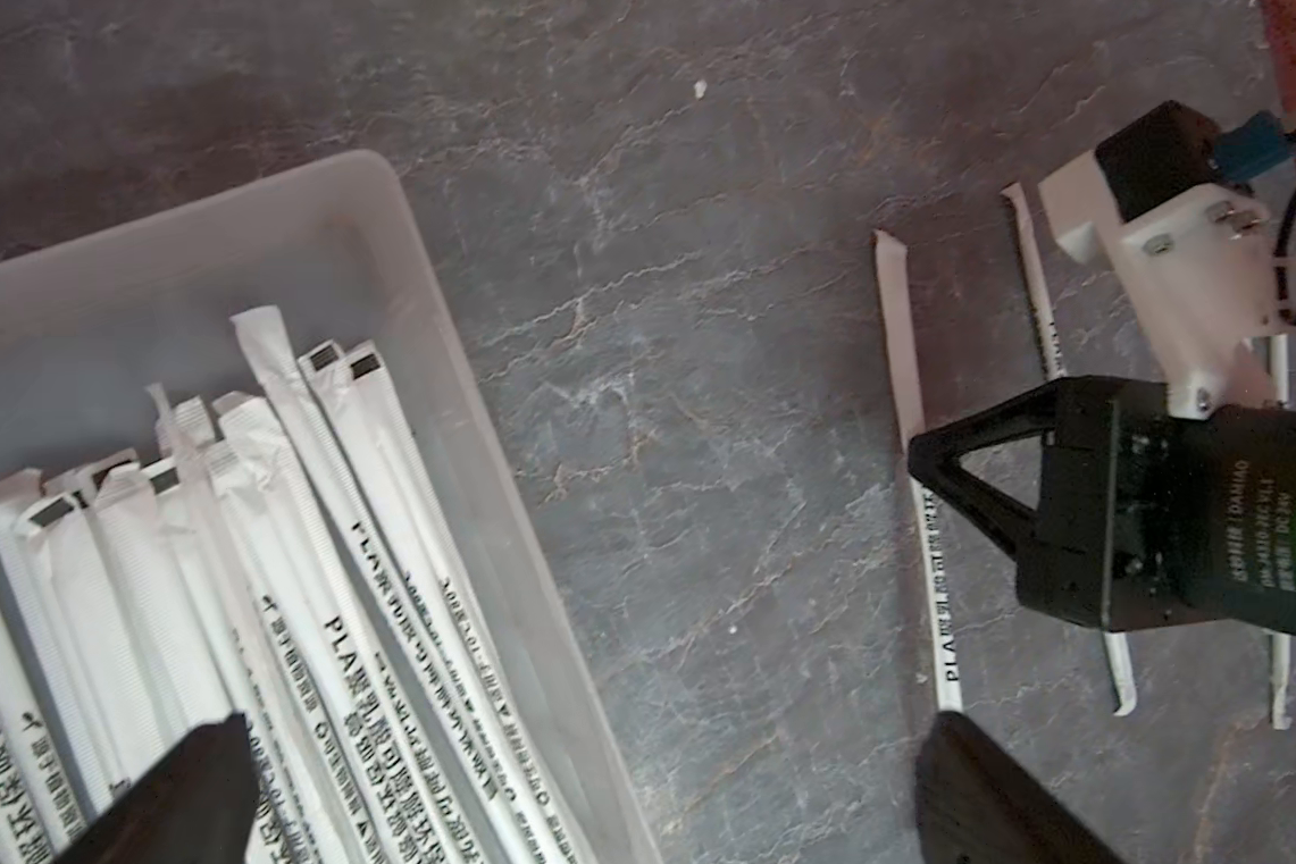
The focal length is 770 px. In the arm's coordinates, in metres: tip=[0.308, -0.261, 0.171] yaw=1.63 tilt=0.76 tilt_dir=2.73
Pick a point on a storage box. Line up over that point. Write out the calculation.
Storage box: pixel (46, 376)
Spot straight below the gripper: (378, 588)
Gap right in the picture ≈ -0.094 m
Gap up in the picture ≈ 0.058 m
Picture right, in the arm's axes = (cos(yaw), sin(yaw)) = (cos(1.63), sin(1.63)) = (-0.059, 0.998)
Picture up, in the arm's axes = (-sin(yaw), cos(yaw)) = (-0.998, -0.059)
Move = gap right * picture right + gap up * picture up = -0.094 * (-0.059, 0.998) + 0.058 * (-0.998, -0.059) = (-0.052, -0.097) m
New position = tip + move = (0.308, -0.261) + (-0.052, -0.097) = (0.256, -0.358) m
Length of the move = sqrt((-0.052)^2 + (-0.097)^2) = 0.110 m
Lined up before the move (within 0.02 m)? 0.110 >= 0.02, so no
